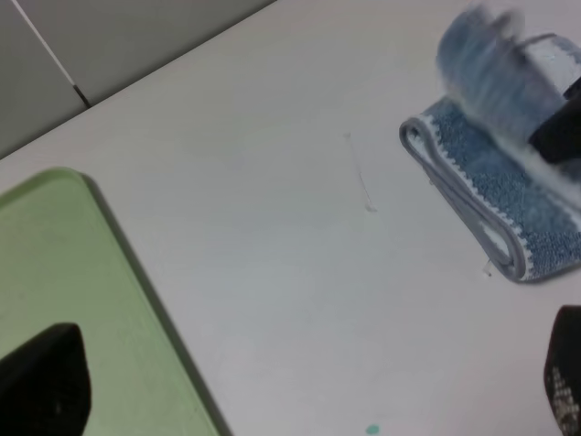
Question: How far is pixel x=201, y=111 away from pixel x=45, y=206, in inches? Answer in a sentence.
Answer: The distance is about 6.9 inches.

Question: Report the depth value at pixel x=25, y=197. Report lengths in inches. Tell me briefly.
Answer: Estimated at 21.2 inches.

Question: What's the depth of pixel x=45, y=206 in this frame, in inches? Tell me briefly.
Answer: Estimated at 20.9 inches.

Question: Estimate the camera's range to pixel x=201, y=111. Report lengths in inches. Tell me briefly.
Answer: Roughly 22.1 inches.

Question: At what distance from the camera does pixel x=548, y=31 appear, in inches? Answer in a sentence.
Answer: It's 21.3 inches away.

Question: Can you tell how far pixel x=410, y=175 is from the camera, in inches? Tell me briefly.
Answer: 19.2 inches from the camera.

